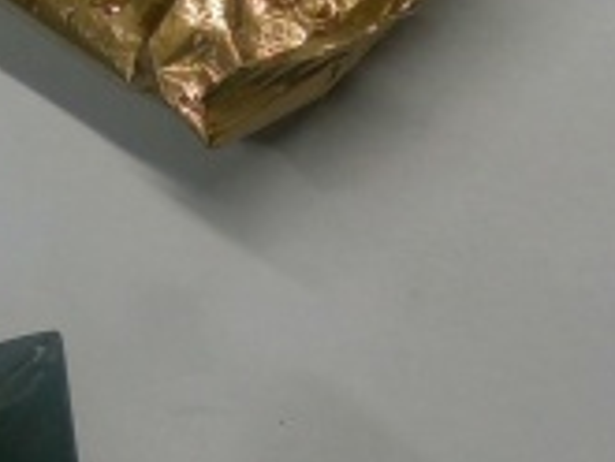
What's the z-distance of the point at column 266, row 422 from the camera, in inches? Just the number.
4.7
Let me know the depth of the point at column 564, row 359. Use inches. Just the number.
4.6
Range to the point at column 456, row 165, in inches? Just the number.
5.4
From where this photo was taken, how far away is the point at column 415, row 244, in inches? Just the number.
5.1
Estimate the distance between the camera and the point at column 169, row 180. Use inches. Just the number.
5.7
